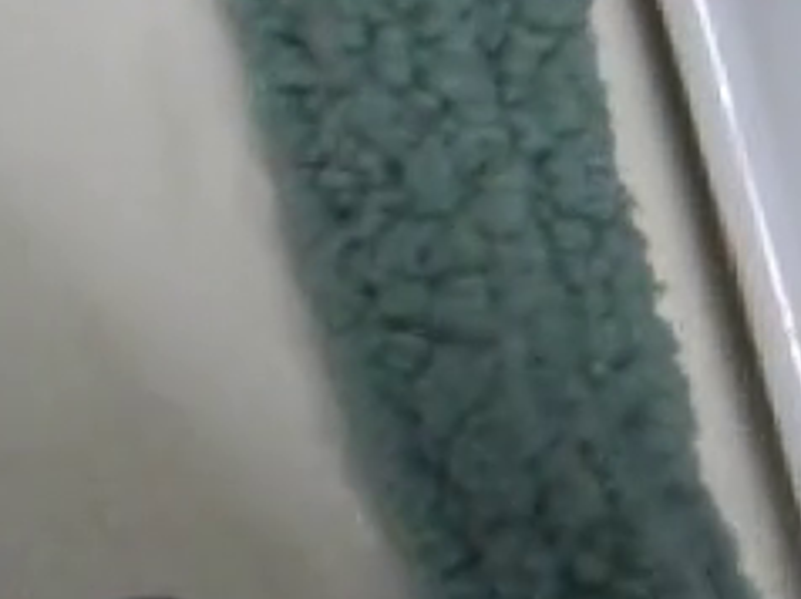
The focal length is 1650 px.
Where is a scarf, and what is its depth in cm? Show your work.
Location: (435, 153)
Edges: (282, 230), (619, 149)
Size in pixels = sqrt((619 - 282)**2 + (230 - 149)**2) = 347 px
True size ~ 3.3 cm
Depth = focal length * true size / size in pixels = 1650 * 3.3 / 347 = 15.7 cm
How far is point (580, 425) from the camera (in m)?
0.151
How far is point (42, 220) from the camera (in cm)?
16.2
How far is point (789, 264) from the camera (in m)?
0.172
